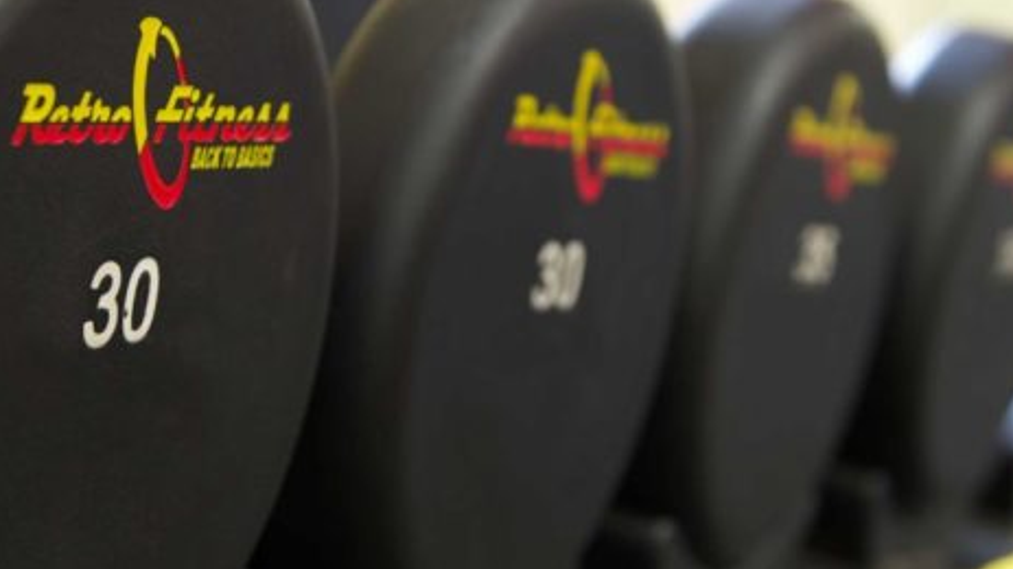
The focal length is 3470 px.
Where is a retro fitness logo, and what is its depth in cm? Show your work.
Location: (162, 121)
Edge pixels: (20, 106), (289, 134)
Size in pixels = √((289 − 20)² + (134 − 106)²) = 270 px
Real size ≈ 5.8 cm
Depth = focal length × real size ÷ size in pixels = 3470 × 5.8 ÷ 270 = 74.5 cm
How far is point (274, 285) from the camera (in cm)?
77.5
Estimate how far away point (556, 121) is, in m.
0.84
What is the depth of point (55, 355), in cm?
73.0
